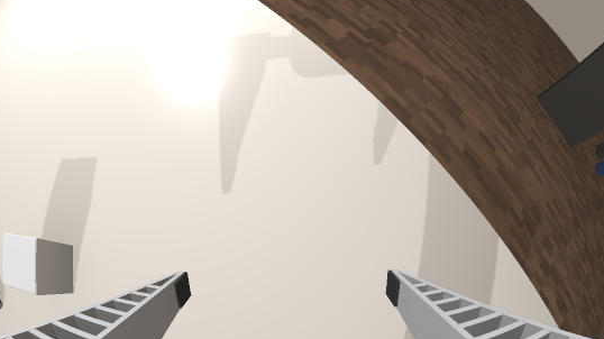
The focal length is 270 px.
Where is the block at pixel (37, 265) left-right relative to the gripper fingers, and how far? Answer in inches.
left: 6.7 in
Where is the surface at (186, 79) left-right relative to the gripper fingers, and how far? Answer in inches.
left: 3.8 in
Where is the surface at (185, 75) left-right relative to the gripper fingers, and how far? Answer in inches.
left: 3.9 in
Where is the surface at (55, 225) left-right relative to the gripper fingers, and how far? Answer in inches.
left: 8.0 in
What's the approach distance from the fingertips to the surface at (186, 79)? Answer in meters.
0.104 m
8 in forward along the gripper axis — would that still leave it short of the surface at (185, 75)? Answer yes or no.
no
